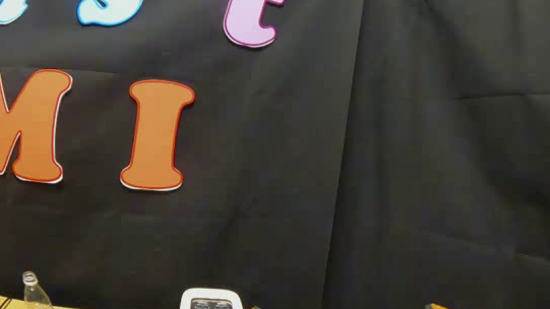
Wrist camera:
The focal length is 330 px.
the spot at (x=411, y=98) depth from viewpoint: 31 inches
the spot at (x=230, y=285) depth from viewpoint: 32 inches
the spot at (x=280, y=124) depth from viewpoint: 34 inches
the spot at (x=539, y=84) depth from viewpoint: 18 inches
